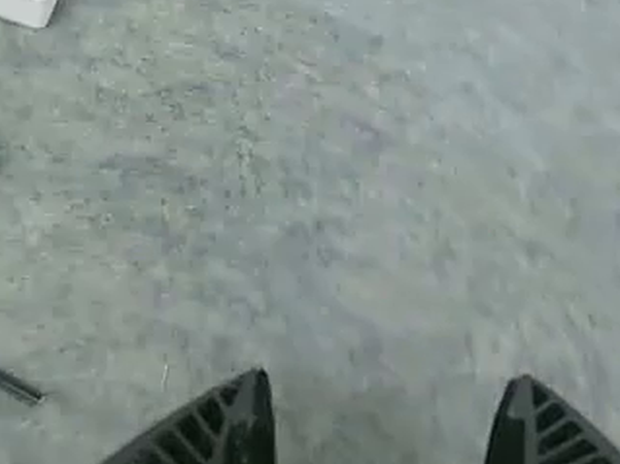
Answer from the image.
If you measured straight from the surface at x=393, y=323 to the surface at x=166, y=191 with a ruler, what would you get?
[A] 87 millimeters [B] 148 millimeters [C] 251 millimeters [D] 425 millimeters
[A]
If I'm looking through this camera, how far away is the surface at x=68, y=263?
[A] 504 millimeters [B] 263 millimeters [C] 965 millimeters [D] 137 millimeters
[B]
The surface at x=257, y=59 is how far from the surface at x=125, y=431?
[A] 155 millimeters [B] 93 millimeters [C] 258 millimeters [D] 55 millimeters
[A]
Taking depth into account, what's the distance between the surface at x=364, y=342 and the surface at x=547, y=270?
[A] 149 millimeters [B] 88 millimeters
[B]
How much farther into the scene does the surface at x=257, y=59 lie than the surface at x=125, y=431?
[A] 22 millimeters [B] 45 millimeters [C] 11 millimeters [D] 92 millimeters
[D]
